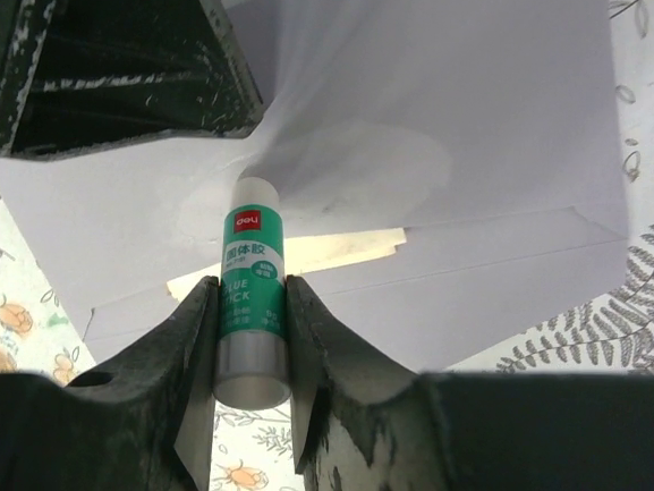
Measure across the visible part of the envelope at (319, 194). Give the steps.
Real span ≈ 22.4 cm
Opposite edges: (68, 309), (611, 63)
Span in the image = √((611 − 68)² + (309 − 63)²) = 596 px
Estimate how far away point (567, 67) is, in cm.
14.3
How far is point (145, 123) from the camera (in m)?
0.136
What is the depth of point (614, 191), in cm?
15.5
